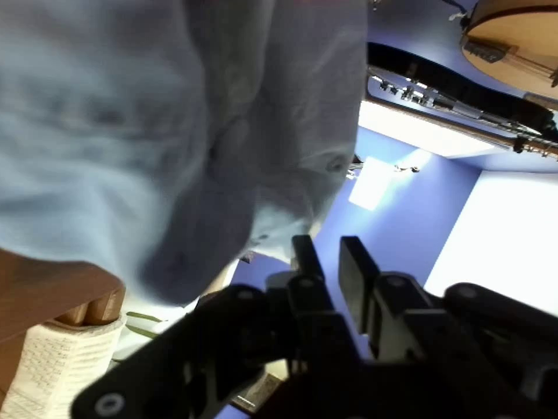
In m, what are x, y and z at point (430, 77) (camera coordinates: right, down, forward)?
(0.271, -0.238, 0.789)

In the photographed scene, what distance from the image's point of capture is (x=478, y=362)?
0.284 ft

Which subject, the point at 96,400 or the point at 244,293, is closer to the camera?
the point at 96,400

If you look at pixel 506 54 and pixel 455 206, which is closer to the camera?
pixel 506 54

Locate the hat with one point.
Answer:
[107,146]

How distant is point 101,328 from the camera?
1330 mm

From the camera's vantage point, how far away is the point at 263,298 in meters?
0.12

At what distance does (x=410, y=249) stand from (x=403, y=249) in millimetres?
44

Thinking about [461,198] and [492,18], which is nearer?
[492,18]

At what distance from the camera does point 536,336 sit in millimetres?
105

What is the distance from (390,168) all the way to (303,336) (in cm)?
269.4

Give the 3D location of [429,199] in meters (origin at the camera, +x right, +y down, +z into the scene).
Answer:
(0.906, -0.061, 2.644)

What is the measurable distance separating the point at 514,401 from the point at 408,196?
2.70m

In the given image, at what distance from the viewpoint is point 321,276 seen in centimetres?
13.0

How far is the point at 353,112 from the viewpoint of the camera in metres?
0.16

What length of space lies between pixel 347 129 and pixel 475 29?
49.5cm

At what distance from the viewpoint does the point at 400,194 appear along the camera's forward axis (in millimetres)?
2676

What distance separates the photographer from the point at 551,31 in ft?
1.63
